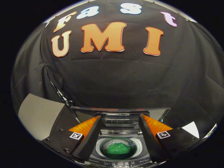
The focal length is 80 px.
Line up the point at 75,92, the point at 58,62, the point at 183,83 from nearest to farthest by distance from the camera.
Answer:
the point at 183,83 < the point at 58,62 < the point at 75,92

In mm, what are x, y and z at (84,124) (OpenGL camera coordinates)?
(-49, -79, -108)

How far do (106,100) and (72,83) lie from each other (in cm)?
48.6

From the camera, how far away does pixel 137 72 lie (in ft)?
2.103

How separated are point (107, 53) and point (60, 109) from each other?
0.563 meters

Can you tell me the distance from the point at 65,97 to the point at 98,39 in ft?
3.368

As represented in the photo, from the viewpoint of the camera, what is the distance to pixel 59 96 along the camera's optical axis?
3.053 ft

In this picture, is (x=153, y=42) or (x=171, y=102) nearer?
(x=153, y=42)

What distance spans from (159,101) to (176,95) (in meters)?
0.236

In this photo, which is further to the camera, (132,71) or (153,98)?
(153,98)

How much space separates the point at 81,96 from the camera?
37.66 inches

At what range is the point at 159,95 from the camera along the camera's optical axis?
73.3cm

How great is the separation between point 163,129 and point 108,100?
0.821m

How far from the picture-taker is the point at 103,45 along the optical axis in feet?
1.827

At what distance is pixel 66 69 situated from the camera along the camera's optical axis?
74.2 cm

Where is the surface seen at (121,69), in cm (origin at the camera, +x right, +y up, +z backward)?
(8.2, 14.4, -65.2)

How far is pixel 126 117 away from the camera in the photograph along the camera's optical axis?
0.628ft

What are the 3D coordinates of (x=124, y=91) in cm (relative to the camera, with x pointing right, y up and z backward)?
(12.4, -9.1, -76.9)

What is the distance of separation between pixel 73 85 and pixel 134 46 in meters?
0.814

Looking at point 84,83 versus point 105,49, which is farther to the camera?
point 84,83

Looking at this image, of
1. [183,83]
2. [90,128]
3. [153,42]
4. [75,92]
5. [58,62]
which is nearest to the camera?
[90,128]

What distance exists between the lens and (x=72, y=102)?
1120mm

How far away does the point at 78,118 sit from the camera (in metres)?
0.254
